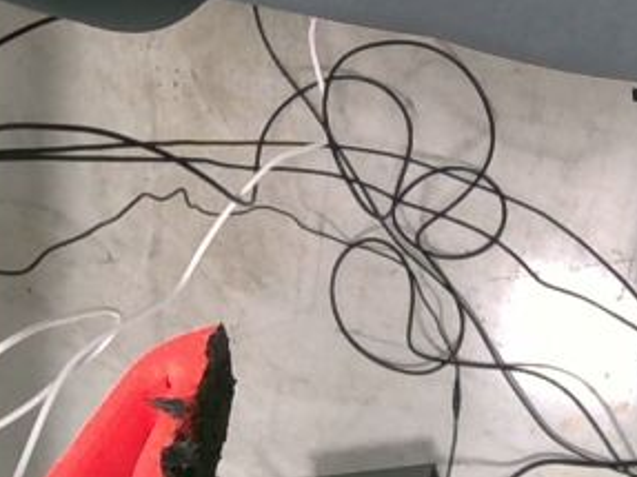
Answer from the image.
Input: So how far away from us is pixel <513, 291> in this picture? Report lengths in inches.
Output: 49.8 inches.
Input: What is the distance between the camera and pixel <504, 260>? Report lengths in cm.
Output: 125.1 centimetres.
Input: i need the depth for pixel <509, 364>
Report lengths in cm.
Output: 131.7 centimetres.
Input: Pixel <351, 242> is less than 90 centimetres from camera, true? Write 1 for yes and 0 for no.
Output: 0
